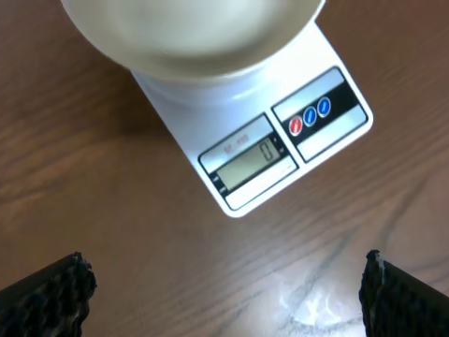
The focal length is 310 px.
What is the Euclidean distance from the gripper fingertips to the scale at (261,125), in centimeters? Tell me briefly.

That's about 17.2cm.

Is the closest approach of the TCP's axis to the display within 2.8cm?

nope

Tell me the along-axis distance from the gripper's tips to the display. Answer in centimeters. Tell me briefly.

Approximately 16.1cm.

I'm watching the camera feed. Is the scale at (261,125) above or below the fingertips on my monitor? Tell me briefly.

In the picture, the scale at (261,125) is above the fingertips.

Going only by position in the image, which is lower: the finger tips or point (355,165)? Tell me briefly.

The finger tips are lower in the image.

